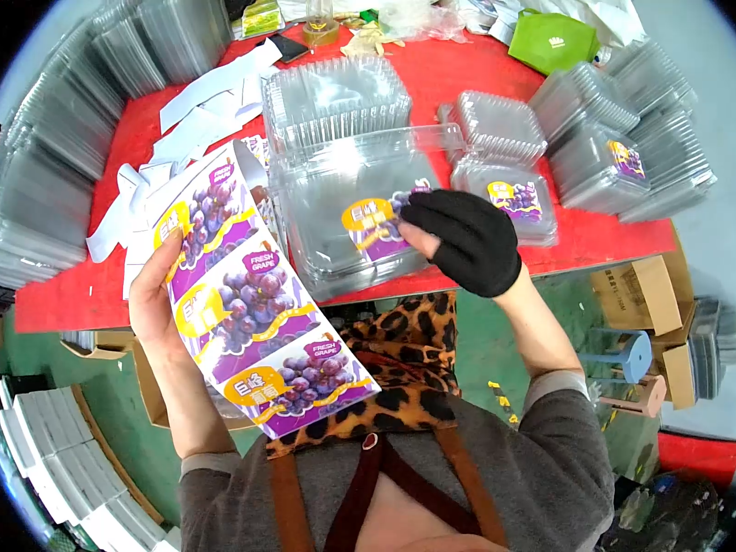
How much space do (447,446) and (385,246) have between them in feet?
0.639

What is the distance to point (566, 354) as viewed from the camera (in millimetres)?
311

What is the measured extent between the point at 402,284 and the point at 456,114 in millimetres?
337

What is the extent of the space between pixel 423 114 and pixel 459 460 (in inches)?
24.56

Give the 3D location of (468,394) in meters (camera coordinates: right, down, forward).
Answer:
(0.553, 0.661, 1.396)

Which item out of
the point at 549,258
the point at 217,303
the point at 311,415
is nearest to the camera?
the point at 217,303

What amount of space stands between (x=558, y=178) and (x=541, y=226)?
18.7 cm

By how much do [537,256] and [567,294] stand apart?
1459 mm

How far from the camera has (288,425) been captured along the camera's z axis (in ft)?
0.670

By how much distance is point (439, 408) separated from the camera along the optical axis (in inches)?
10.85

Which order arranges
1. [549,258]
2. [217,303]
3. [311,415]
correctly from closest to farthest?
1. [217,303]
2. [311,415]
3. [549,258]

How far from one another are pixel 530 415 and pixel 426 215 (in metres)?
0.266

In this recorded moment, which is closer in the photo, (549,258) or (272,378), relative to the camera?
(272,378)

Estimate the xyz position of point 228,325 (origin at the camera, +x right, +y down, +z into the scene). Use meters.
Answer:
(-0.095, 0.033, 0.173)

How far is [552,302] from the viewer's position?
1.455 m

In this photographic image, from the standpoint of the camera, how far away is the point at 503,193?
0.436 metres

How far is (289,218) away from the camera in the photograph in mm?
325

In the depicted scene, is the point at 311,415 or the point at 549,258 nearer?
the point at 311,415

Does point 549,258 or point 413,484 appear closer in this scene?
point 413,484

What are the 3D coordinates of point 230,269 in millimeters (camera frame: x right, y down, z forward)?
(-89, -5, 167)

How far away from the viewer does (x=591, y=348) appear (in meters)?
1.419

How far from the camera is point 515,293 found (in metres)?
0.295

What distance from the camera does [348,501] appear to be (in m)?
0.162
